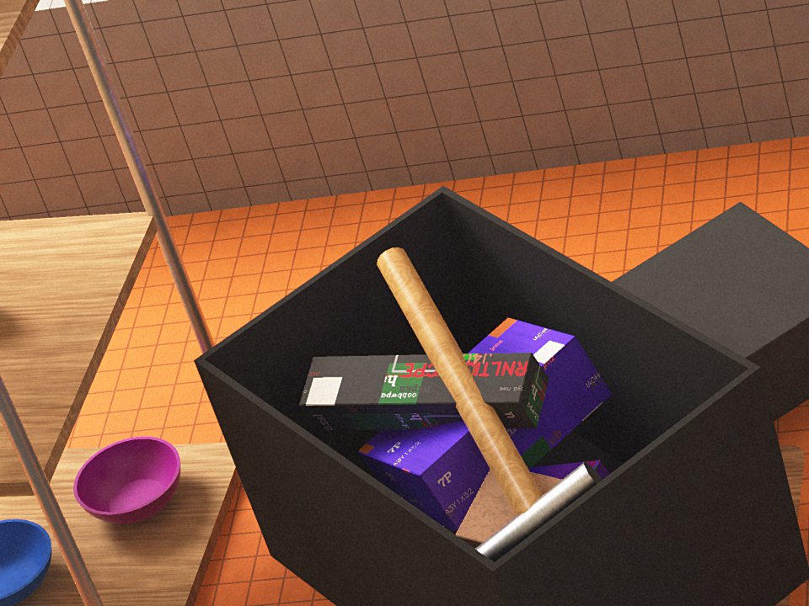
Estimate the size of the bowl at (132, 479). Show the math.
Physical size ≈ 9.3 cm
Edge pixels: (80, 505), (179, 456)
Apparent size = sqrt((179 - 80)^2 + (505 - 456)^2) = 110 px
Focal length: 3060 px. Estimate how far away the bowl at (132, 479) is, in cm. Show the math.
Distance = focal length * physical size / apparent size = 3060 * 9.3 / 110 = 258.7 cm
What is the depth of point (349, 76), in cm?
281.6
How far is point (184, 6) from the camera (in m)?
2.787
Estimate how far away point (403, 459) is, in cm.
236.1
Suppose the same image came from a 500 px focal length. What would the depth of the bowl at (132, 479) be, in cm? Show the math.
Distance = focal length * physical size / apparent size = 500 * 9.3 / 110 = 42.3 cm
